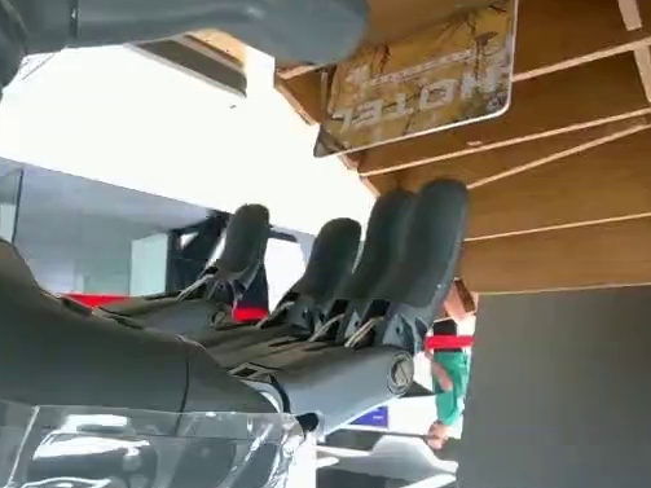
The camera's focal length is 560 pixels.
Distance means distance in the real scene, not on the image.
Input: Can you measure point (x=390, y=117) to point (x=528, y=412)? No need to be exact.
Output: roughly 8 inches
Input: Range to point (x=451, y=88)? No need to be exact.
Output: About 5 inches.
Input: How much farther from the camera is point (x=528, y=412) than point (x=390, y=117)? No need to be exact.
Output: 6 inches.
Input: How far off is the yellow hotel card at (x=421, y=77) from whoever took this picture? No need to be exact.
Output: That's 6 inches.
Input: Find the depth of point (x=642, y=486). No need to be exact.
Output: About 9 inches from the camera.
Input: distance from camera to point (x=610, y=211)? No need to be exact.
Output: Approximately 8 inches.
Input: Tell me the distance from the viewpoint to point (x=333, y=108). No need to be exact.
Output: It's roughly 6 inches from the lens.
